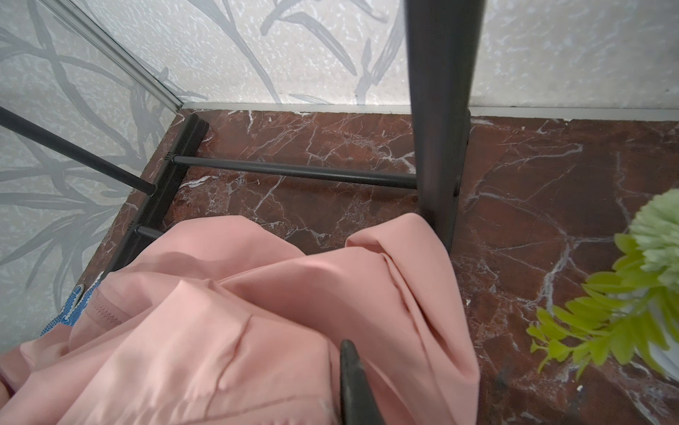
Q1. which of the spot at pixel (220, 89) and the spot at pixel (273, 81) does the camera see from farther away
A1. The spot at pixel (220, 89).

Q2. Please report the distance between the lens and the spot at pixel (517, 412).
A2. 8.8in.

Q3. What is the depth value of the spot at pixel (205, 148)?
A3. 22.0in.

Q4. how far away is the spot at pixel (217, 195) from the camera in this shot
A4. 19.1in.

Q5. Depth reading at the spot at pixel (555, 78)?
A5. 11.7in.

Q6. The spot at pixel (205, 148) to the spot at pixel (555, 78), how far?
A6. 24.9in.

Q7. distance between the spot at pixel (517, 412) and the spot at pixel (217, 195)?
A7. 20.7in.

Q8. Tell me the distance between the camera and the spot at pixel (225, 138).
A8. 21.3in.

